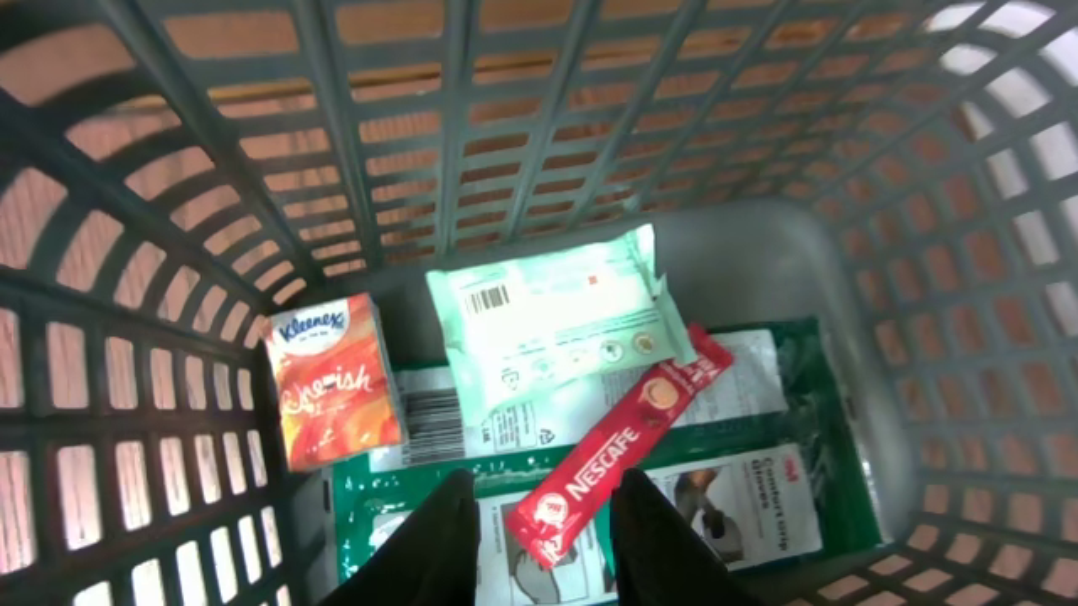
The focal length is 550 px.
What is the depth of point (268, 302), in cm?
26.0
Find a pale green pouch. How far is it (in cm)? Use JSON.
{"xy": [560, 317], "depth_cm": 29.4}
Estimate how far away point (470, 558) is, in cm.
9.1
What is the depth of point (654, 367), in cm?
30.9
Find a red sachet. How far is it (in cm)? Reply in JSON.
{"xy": [548, 519], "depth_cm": 27.7}
